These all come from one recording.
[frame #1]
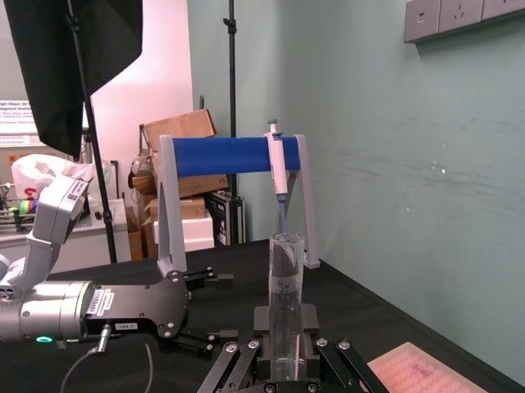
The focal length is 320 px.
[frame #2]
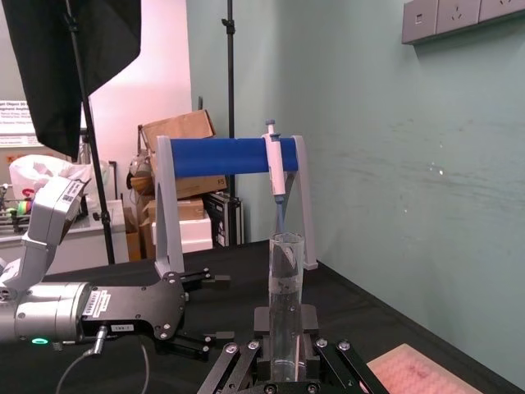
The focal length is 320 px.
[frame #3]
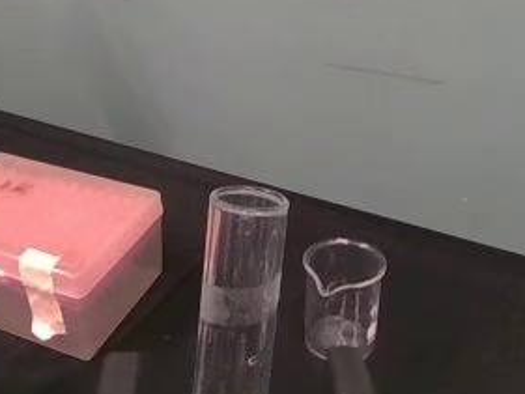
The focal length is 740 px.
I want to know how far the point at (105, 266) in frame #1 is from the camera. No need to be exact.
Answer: The camera is separated from the point at (105, 266) in frame #1 by 0.7 metres.
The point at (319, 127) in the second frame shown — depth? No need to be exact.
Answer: Judging by eye, the point at (319, 127) in the second frame shown is 1.1 metres from the camera.
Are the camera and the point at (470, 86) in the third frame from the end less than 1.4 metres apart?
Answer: Yes
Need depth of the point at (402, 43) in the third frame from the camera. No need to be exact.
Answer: The point at (402, 43) in the third frame is at a depth of 0.7 metres.
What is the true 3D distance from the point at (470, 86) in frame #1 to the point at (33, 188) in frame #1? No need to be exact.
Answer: Measured point to point, the point at (470, 86) in frame #1 and the point at (33, 188) in frame #1 are 1.4 metres apart.
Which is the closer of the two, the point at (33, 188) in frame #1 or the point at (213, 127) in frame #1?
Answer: In the comparison between the point at (33, 188) in frame #1 and the point at (213, 127) in frame #1, the closer to the camera is the point at (33, 188) in frame #1.
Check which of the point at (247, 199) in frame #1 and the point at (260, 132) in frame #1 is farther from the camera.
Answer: Between the point at (260, 132) in frame #1 and the point at (247, 199) in frame #1, the one that lies farther from the camera is the point at (247, 199) in frame #1.
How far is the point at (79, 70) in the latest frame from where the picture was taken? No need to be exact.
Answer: The camera is separated from the point at (79, 70) in the latest frame by 0.9 metres.
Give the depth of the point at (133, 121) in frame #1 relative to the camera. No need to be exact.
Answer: Seen from the camera, the point at (133, 121) in frame #1 lies at a depth of 2.4 metres.
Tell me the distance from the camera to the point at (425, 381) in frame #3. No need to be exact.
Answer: The camera sees the point at (425, 381) in frame #3 at a depth of 0.4 metres.
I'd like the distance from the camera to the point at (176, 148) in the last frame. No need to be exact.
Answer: The distance from the camera to the point at (176, 148) in the last frame is 0.9 metres.
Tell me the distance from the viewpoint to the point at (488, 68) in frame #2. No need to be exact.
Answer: The distance between the lens and the point at (488, 68) in frame #2 is 0.6 metres.
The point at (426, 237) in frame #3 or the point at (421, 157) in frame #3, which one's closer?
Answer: Between the point at (421, 157) in frame #3 and the point at (426, 237) in frame #3, the one that comes first in depth is the point at (426, 237) in frame #3.
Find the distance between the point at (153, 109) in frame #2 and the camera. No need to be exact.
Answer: The point at (153, 109) in frame #2 has a depth from the camera of 2.4 metres.
